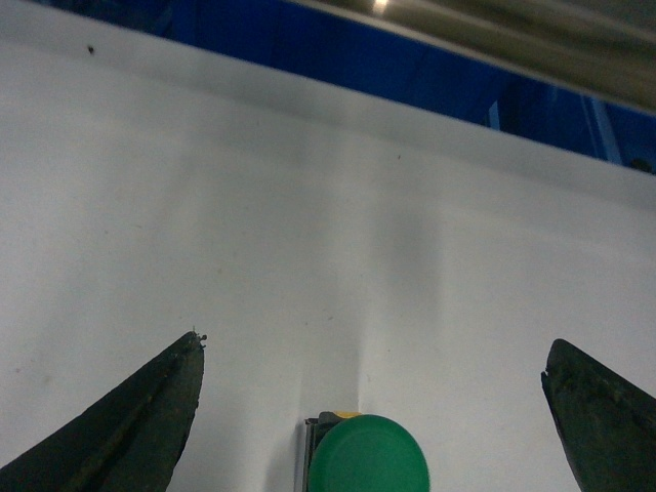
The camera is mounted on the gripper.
- Estimate the camera's range to the point at (385,319).
1) 6 cm
2) 23 cm
3) 46 cm
4) 11 cm
- 2)
- Estimate how far from the lens the point at (224,250) is.
1) 22 cm
2) 5 cm
3) 8 cm
4) 13 cm
- 1)
- Say how far the point at (124,238) is from the point at (509,262).
1) 23 cm
2) 39 cm
- 1)
- Tell me if the point at (124,238) is farther away than the point at (376,198).
1) No
2) Yes
- 1)
- Which is closest to the camera between the point at (122,273) and the point at (535,279)?
1) the point at (535,279)
2) the point at (122,273)
- 2)
- Tell me how far into the scene the point at (509,262) sits, measured from the camera.
1) 17 cm
2) 26 cm
- 2)
- If you stretched a string from the point at (224,250) straight to the point at (122,273), how long would it be?
1) 10 cm
2) 5 cm
3) 3 cm
- 2)
